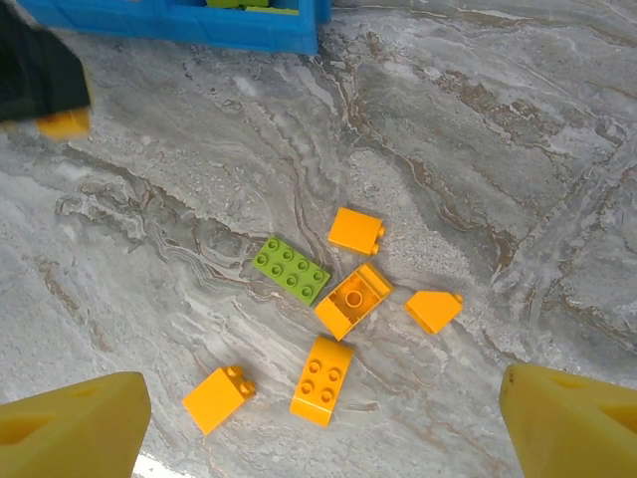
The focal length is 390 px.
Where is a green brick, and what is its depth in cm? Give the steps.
Position in the image: (286, 266)
Endpoints: (261, 248), (320, 290)
Apparent span = sqrt((320 - 261)**2 + (290 - 248)**2) = 72 px
Physical span ~ 6.2 cm
Depth = focal length * physical span / apparent span = 390 * 6.2 / 72 = 33.6 cm
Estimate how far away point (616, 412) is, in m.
0.070
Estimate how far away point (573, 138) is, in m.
0.345
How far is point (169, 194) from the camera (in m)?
0.372
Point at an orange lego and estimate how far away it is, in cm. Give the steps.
Position in the image: (321, 380)
Endpoints: (307, 419), (335, 343)
Apparent span = sqrt((335 - 307)**2 + (419 - 343)**2) = 81 px
Physical span ~ 6.0 cm
Depth = focal length * physical span / apparent span = 390 * 6.0 / 81 = 28.9 cm
